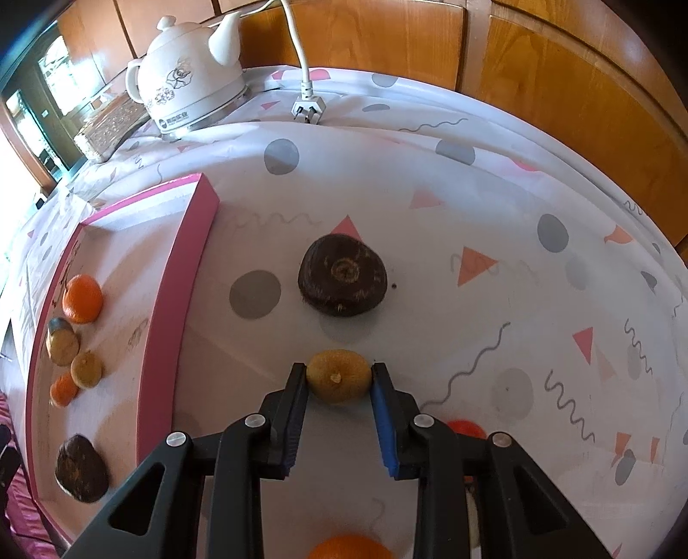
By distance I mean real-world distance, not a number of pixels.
Give me the direct distance from pixel (425, 378) to pixel (519, 191). That's roughly 155 mm.
Distance of pixel (502, 359) relative to pixel (504, 299)? Straight line: 38 mm.
Estimate depth: pixel (519, 191). Roughly 152 mm.
Guess how far pixel (504, 299) is from the lens. Around 139 mm.
Does pixel (304, 231) appear deeper in the image than pixel (321, 477)? Yes
From the camera, how far is pixel (468, 274)? That's 147 mm.
